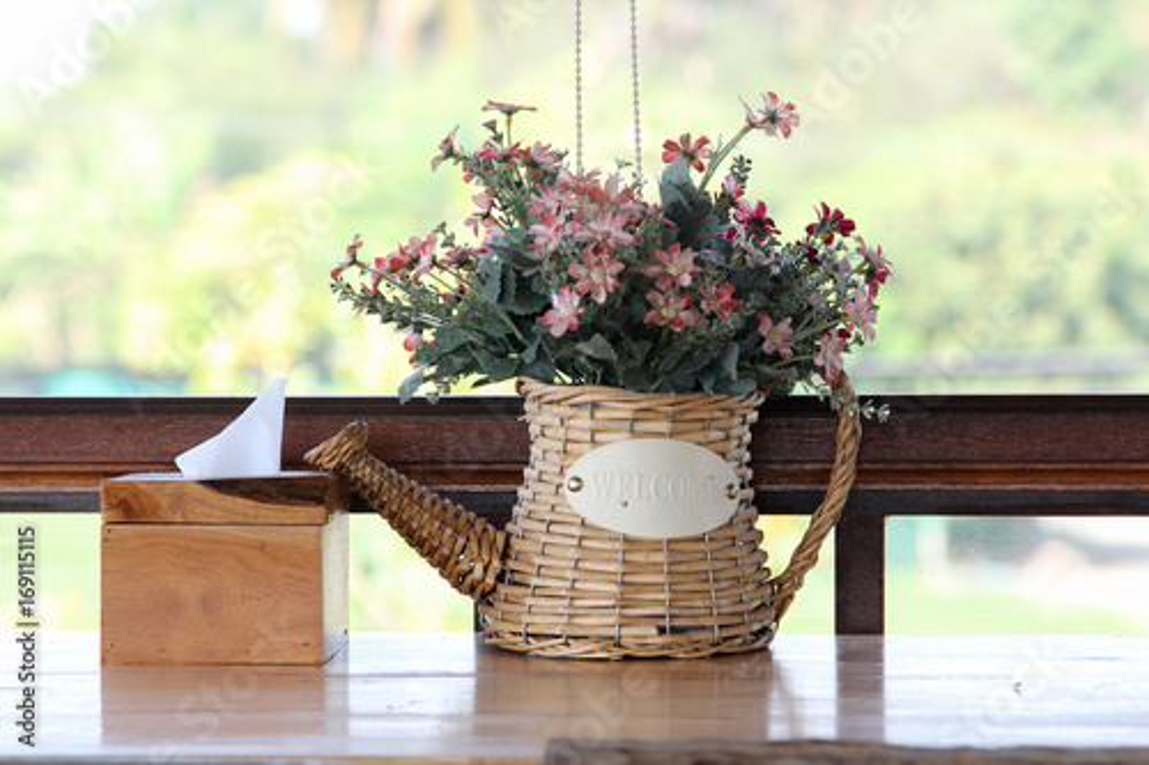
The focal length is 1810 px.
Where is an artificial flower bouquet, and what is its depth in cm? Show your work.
Pixel: (621, 276)
Edge pixels: (332, 272), (883, 281)
Size in the image = sqrt((883 - 332)^2 + (281 - 272)^2) = 551 px
Physical size: about 28.6 cm
Distance = focal length * physical size / size in the image = 1810 * 28.6 / 551 = 93.9 cm
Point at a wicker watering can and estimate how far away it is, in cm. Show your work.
Pixel: (596, 563)
Edge pixels: (306, 458), (821, 541)
Size in the image = sqrt((821 - 306)^2 + (541 - 458)^2) = 522 px
Physical size: about 27.4 cm
Distance = focal length * physical size / size in the image = 1810 * 27.4 / 522 = 95.0 cm
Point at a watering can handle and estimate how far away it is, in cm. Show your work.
Pixel: (828, 504)
Edge pixels: (780, 619), (856, 393)
Size in the image = sqrt((856 - 780)^2 + (619 - 393)^2) = 238 px
Physical size: about 13.0 cm
Distance = focal length * physical size / size in the image = 1810 * 13.0 / 238 = 98.9 cm
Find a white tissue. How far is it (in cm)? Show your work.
Pixel: (242, 442)
Edge pixels: (194, 478), (286, 389)
Size in the image = sqrt((286 - 194)^2 + (478 - 389)^2) = 128 px
Physical size: about 6.9 cm
Distance = focal length * physical size / size in the image = 1810 * 6.9 / 128 = 97.6 cm
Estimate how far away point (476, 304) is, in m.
0.944
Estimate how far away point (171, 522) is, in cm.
94.1
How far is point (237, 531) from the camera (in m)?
0.939
